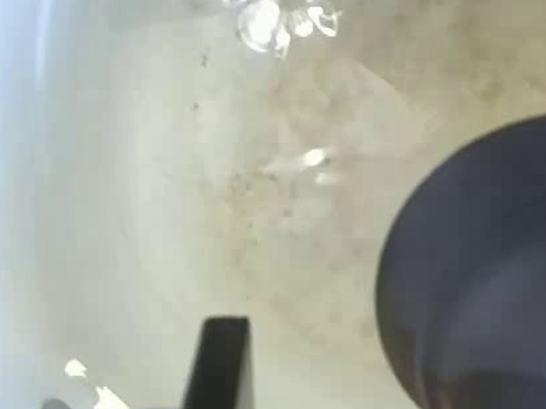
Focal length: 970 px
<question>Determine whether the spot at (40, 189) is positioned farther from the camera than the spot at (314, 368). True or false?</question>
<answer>false</answer>
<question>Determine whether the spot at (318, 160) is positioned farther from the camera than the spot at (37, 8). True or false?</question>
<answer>true</answer>
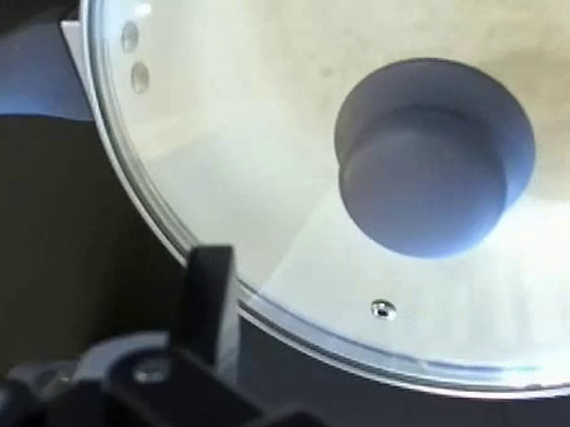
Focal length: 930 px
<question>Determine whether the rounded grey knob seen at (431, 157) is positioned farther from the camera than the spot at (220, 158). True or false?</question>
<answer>false</answer>
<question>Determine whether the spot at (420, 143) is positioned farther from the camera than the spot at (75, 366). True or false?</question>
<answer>false</answer>
